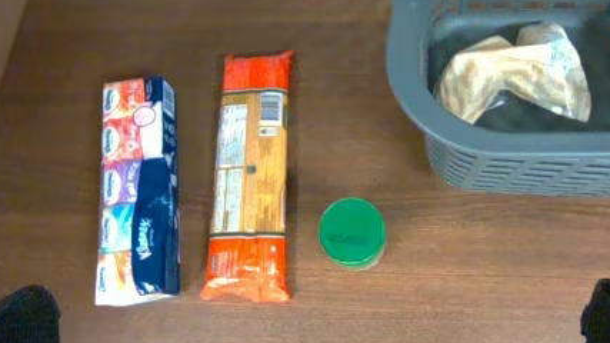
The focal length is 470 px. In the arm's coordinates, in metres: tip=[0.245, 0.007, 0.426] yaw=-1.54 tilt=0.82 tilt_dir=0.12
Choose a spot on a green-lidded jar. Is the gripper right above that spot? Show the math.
Green-lidded jar: at (352, 235)
Going straight down, the gripper lands at: (383, 322)
Error right in the picture ≈ -0.028 m
Error up in the picture ≈ 0.080 m
Picture right, in the arm's axes = (cos(yaw), sin(yaw)) = (cos(-1.54), sin(-1.54)) = (0.031, -1.000)
Picture up, in the arm's axes = (-sin(yaw), cos(yaw)) = (1.000, 0.031)
Move = error right · picture right + error up · picture up = -0.028 · (0.031, -1.000) + 0.080 · (1.000, 0.031) = (0.079, 0.030) m
New position = tip + move = (0.245, 0.007) + (0.079, 0.030) = (0.324, 0.037) m
Distance to move = √(0.079² + 0.030²) = 0.085 m
Lined up (within 0.02 m)? 0.085 ≥ 0.02, so no
